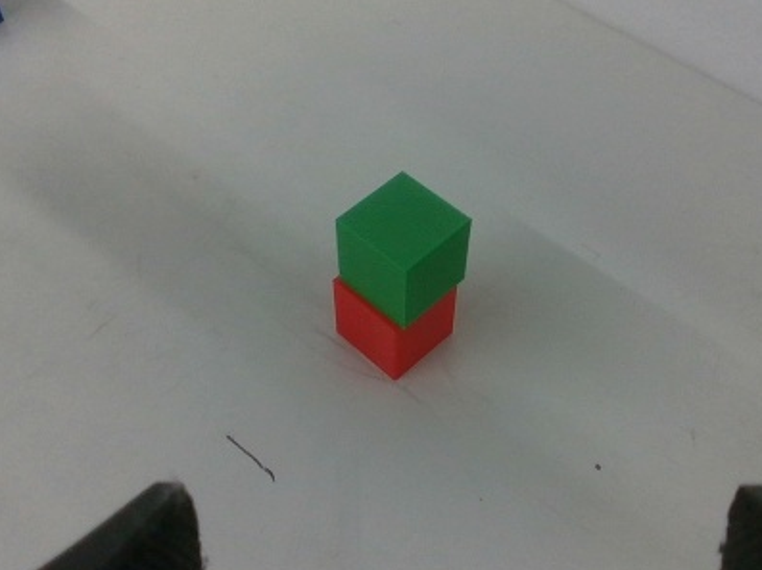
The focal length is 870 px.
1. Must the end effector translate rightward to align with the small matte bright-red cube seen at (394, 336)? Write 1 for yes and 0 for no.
0
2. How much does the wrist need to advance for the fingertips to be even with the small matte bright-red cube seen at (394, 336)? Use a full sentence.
Counting only the direction the gripper points, the small matte bright-red cube seen at (394, 336) is ahead of the jaw tips by 339 mm.
